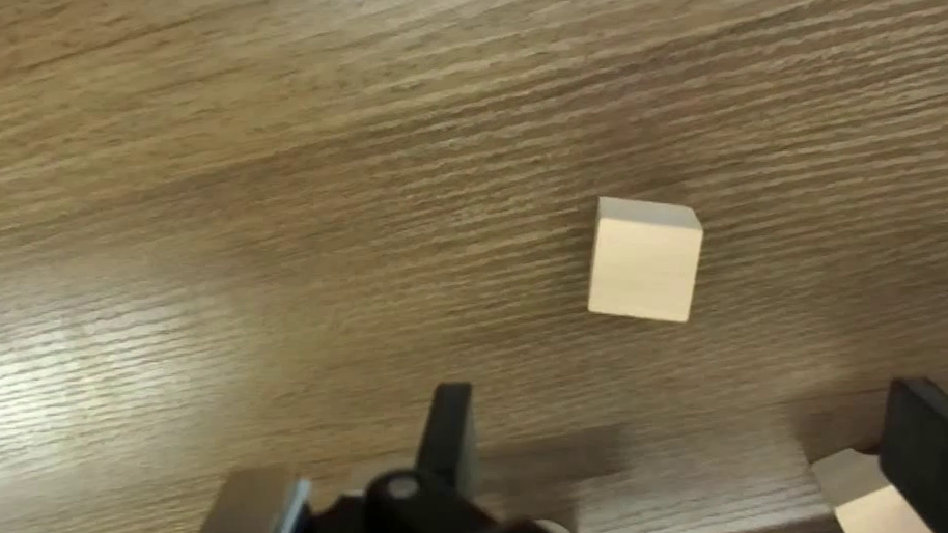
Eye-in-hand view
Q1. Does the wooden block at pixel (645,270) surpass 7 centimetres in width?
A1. No

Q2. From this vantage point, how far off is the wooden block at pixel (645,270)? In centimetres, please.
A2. Roughly 22.5 centimetres from the viewpoint.

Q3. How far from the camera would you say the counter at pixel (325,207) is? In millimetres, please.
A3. 257 millimetres or so.

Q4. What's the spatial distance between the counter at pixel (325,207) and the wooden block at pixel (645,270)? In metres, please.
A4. My estimate is 0.112 metres.

